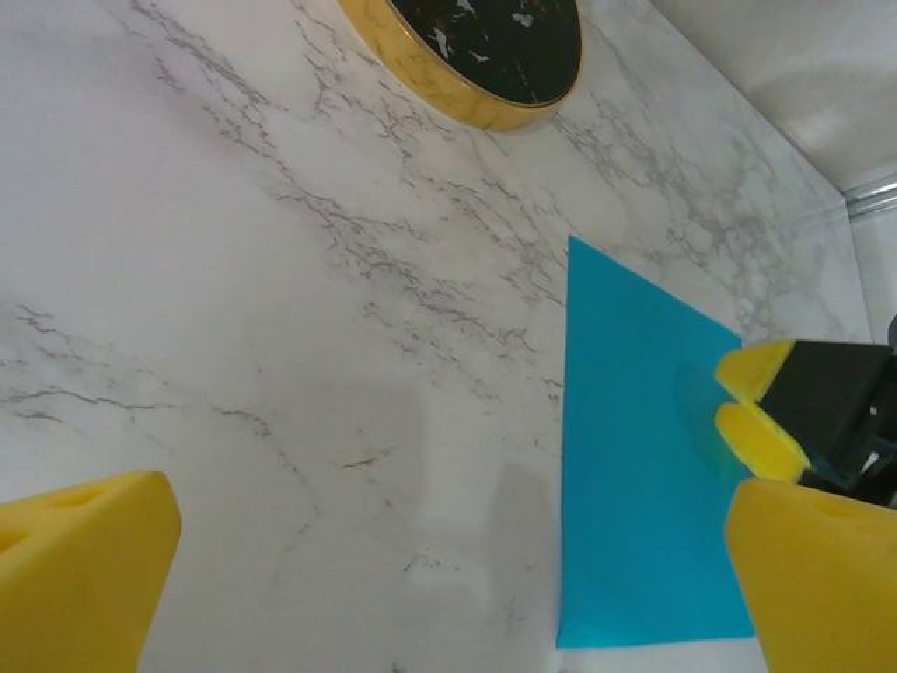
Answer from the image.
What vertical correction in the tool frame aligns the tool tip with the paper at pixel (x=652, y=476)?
13.7 cm down

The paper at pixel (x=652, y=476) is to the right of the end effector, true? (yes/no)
yes

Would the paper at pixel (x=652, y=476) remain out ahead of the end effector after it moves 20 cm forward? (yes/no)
no

